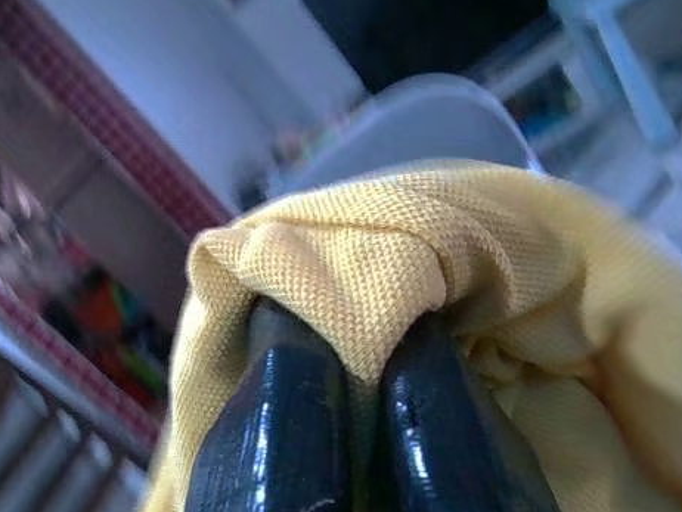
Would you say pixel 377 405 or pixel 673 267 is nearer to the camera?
pixel 377 405

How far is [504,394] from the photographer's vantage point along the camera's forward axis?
0.11m

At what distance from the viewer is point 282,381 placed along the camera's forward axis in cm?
6.7

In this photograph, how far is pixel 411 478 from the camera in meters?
0.06

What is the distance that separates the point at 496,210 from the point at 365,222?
2.2cm

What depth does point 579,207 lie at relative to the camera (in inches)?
4.28

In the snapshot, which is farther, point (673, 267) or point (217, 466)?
point (673, 267)

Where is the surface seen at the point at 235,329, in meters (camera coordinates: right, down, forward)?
(-0.016, 0.011, 0.089)

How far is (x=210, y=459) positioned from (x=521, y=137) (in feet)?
2.72

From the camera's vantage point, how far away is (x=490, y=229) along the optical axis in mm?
90

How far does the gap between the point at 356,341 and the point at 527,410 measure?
0.164 feet

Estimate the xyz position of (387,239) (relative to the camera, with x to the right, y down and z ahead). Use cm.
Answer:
(0.6, -0.2, 8.2)

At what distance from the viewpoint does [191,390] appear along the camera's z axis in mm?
96

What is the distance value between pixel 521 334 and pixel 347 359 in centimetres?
4.2

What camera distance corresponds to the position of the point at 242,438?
6.3cm

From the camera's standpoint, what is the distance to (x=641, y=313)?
4.24 inches

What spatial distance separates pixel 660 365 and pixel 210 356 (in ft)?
0.25

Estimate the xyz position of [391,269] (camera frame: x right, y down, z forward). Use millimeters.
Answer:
(6, 2, 78)

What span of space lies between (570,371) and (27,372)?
1170 mm

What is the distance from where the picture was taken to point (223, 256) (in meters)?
0.09

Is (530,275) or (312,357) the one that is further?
(530,275)
